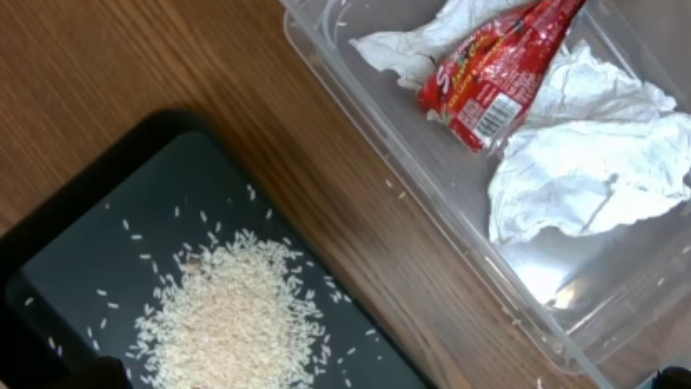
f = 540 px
the spot at (501, 154) depth from viewpoint: 14.0 in
camera depth of the spot at (55, 174): 14.4 in
the red snack wrapper seen at (506, 45) depth value: 13.0 in
spatial distance the red snack wrapper seen at (506, 45) to the spot at (439, 37): 1.7 in
the spot at (311, 247) depth estimate: 14.3 in
the spot at (439, 37) z distance from camera: 13.5 in
